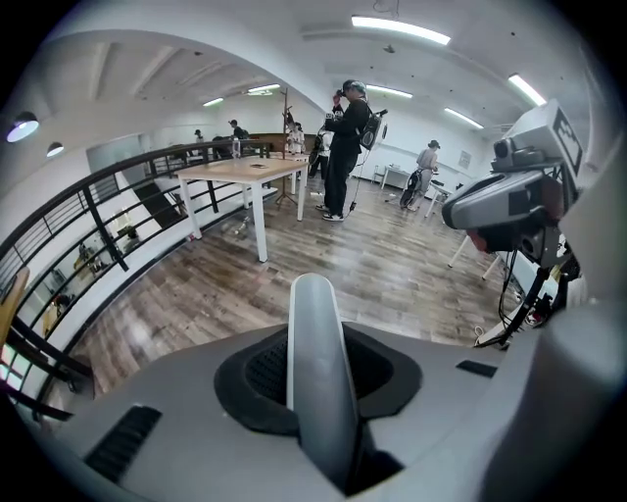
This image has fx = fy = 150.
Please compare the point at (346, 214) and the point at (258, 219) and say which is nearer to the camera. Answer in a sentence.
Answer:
Checking the point at (346, 214) against the point at (258, 219), the one with less depth is the point at (258, 219).
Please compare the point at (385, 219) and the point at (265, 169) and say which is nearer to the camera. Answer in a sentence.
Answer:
Checking the point at (385, 219) against the point at (265, 169), the one with less depth is the point at (265, 169).
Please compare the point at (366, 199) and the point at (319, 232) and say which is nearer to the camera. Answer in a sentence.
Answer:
Checking the point at (366, 199) against the point at (319, 232), the one with less depth is the point at (319, 232).
